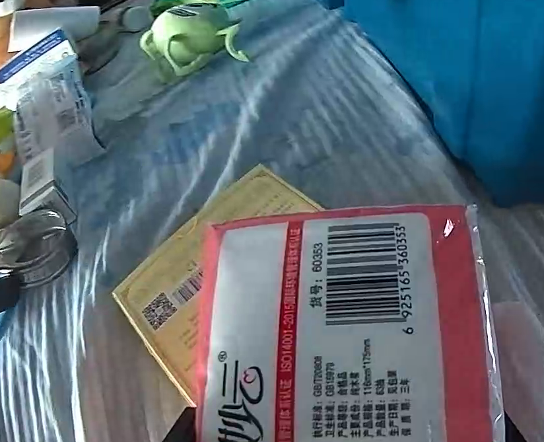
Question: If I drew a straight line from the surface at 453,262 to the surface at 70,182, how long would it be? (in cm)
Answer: Just about 25.5 centimetres.

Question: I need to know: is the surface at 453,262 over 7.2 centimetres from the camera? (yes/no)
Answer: Yes.

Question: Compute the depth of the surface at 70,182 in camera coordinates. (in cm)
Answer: It's about 26.4 centimetres away.

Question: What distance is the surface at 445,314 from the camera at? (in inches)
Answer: I'd say 3.6 inches.

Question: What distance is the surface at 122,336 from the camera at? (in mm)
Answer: The camera is 177 millimetres from the surface at 122,336.

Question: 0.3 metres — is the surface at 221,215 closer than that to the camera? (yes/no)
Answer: Yes.

